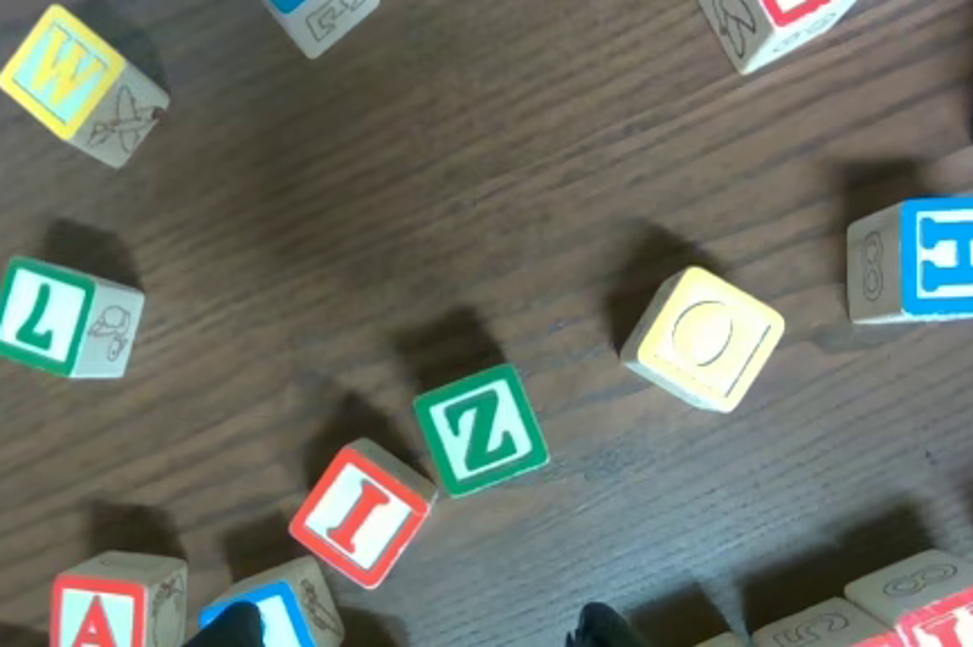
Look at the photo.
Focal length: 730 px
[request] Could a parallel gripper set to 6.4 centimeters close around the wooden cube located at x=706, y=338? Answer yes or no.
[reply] yes
